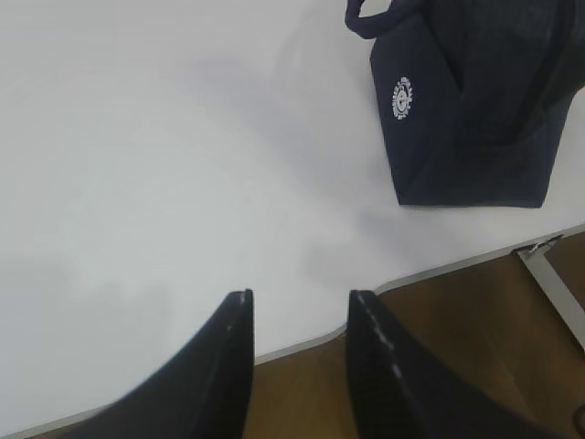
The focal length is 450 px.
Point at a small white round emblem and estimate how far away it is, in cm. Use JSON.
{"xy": [404, 97], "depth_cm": 36.3}
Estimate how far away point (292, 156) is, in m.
0.417
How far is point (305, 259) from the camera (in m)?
0.354
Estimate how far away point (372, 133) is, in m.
0.433
